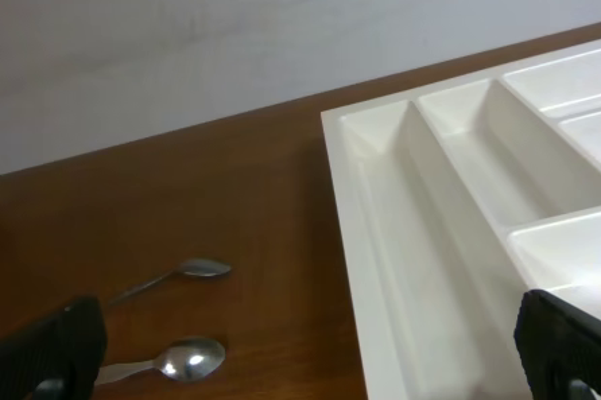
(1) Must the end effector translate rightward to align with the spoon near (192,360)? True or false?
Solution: false
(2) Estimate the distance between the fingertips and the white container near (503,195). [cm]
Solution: 30.6 cm
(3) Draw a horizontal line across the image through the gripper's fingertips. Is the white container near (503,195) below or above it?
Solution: above
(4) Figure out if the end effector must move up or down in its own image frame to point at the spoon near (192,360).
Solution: down
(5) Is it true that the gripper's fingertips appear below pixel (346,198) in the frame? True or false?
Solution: true
